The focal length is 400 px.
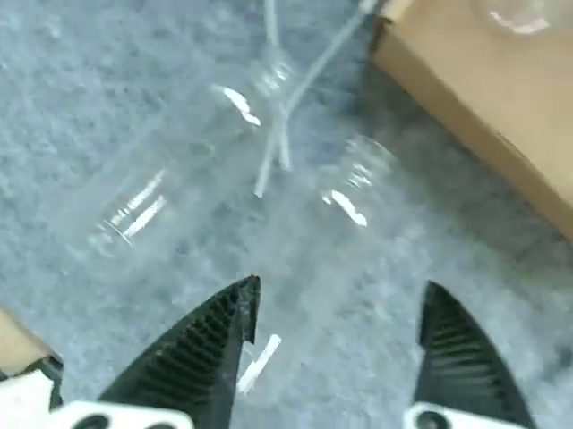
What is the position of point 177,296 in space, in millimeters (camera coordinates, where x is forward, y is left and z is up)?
(188, 55, -38)

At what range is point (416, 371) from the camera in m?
0.19

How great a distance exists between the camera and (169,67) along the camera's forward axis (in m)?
0.18

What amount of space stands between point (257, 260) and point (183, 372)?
102mm

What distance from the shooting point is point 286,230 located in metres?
0.18

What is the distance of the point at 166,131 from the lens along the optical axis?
18.3cm

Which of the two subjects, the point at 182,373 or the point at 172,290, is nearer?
the point at 182,373

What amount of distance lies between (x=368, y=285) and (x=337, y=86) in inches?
3.55

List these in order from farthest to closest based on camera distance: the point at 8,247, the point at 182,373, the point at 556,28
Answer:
the point at 8,247
the point at 556,28
the point at 182,373

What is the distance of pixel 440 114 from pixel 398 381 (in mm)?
120

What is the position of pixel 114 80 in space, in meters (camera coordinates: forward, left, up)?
(0.182, 0.082, 0.060)

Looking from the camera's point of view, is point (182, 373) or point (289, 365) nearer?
point (182, 373)

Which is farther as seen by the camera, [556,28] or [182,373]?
[556,28]

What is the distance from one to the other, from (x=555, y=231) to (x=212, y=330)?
15.8cm

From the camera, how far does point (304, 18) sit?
17.6cm

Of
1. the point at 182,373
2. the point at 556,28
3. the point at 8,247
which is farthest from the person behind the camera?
the point at 8,247

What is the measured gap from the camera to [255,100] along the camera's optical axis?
179 mm

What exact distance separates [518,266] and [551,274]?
0.049 ft

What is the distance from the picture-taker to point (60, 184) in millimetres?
187

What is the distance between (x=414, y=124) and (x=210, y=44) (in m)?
0.10

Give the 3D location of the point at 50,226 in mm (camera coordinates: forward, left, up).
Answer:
(188, 114, -5)

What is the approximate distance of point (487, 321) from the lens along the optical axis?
183mm

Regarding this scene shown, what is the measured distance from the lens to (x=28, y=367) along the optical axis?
0.19m
